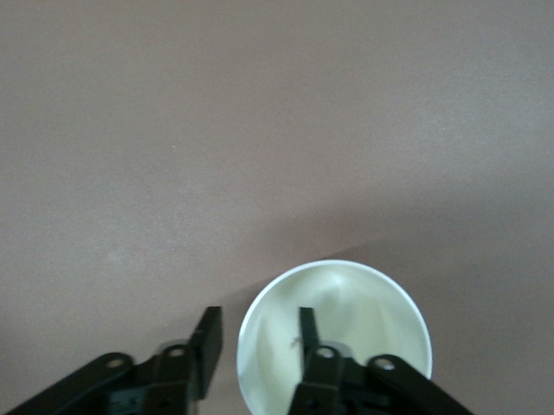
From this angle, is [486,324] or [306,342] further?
[486,324]

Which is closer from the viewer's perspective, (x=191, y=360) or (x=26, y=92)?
(x=191, y=360)

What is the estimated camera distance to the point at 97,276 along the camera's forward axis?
214 mm

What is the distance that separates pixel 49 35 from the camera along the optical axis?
223 mm

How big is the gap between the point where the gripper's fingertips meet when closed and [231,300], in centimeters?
5.3

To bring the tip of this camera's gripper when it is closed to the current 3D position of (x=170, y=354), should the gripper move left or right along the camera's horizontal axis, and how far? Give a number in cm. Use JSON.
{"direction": "left", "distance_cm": 2.8}

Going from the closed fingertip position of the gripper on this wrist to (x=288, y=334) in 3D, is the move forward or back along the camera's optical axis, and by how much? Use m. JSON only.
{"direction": "forward", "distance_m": 0.036}

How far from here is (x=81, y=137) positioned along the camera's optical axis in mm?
219

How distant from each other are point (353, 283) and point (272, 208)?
6.8cm

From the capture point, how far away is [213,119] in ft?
0.720

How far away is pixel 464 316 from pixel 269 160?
15.9 cm

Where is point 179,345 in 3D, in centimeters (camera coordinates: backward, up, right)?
(-12.0, -4.8, -3.6)

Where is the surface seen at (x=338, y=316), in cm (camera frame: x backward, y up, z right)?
(-20.3, -6.4, 3.6)

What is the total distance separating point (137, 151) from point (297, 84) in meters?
0.114

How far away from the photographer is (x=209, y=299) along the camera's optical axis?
21.3 cm

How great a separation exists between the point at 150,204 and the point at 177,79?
8.4 centimetres

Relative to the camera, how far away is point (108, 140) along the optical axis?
0.719ft

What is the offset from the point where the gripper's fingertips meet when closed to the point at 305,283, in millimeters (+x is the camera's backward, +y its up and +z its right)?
(-40, 18, 26)

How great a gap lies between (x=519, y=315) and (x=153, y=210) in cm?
24.3

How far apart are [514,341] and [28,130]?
0.343 meters

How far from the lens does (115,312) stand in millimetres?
213

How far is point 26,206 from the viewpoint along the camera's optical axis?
8.54 inches

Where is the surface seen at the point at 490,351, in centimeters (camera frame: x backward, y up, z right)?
(-21.0, -8.9, 13.3)

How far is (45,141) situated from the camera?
219mm

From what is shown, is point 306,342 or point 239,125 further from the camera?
point 239,125
